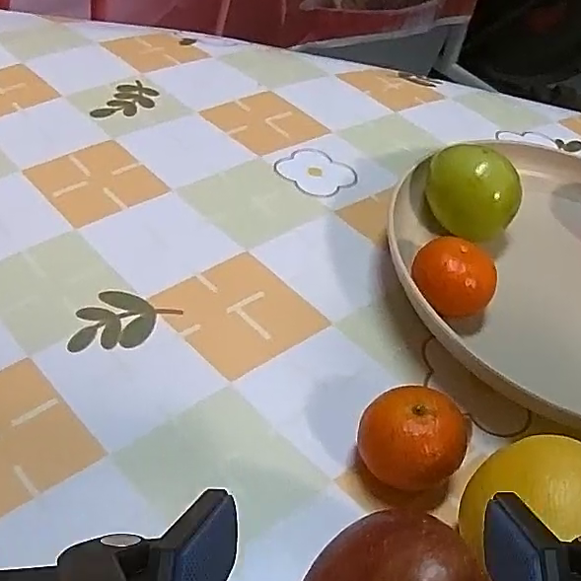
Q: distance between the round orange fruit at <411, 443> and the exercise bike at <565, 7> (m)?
Best guess: 1.299 meters.
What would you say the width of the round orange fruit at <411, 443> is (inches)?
roughly 1.5 inches
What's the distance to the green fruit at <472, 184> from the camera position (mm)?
The depth is 340 millimeters.
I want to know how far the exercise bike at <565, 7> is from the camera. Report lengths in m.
About 1.292 meters.
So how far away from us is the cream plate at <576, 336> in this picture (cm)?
About 33.7 centimeters from the camera.
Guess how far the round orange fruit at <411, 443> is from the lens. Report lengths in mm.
Roughly 246 millimeters from the viewpoint.
